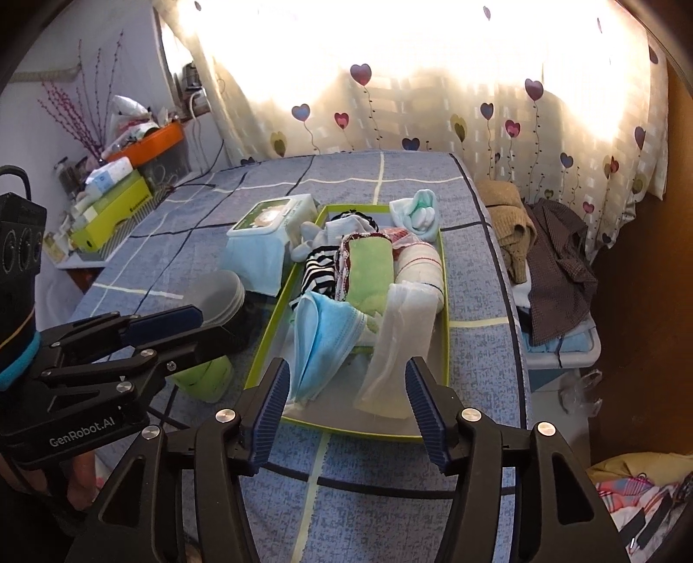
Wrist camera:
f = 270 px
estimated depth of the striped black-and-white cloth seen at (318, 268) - 24.2 centimetres
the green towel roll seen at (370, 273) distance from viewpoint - 23.3 centimetres
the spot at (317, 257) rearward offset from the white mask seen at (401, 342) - 7.6 centimetres
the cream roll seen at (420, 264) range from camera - 23.4 centimetres
